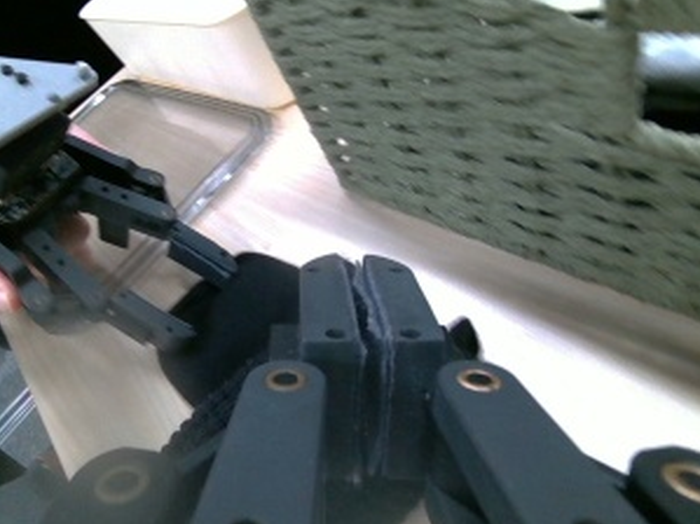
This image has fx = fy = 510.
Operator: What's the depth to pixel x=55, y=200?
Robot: 9.2 inches
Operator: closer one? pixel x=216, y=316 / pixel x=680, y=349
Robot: pixel x=680, y=349
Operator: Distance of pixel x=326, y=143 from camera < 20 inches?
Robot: yes
